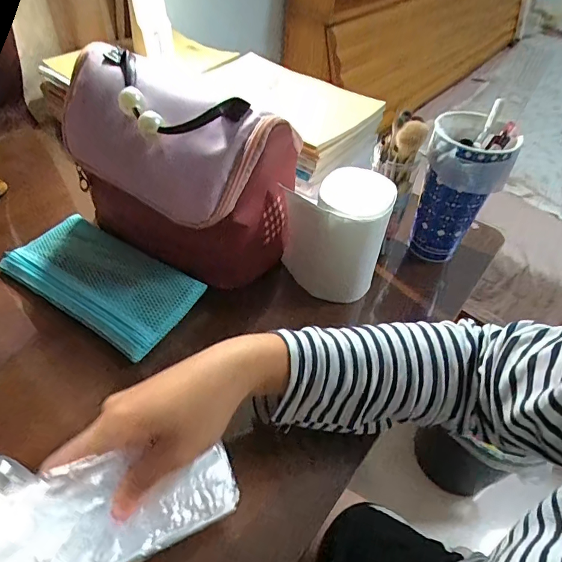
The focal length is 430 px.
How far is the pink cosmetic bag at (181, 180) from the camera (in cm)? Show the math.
Opposite edges: (62, 118), (285, 222)
Physical span: about 26.6 cm
Span in the image = sqrt((285 - 62)^2 + (222 - 118)^2) = 246 px
Depth = focal length * physical span / span in the image = 430 * 26.6 / 246 = 46.5 cm
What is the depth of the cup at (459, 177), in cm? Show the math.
Opposite edges: (484, 113), (425, 260)
Physical span: about 18.6 cm
Span in the image = sqrt((484 - 425)^2 + (260 - 113)^2) = 158 px
Depth = focal length * physical span / span in the image = 430 * 18.6 / 158 = 50.6 cm
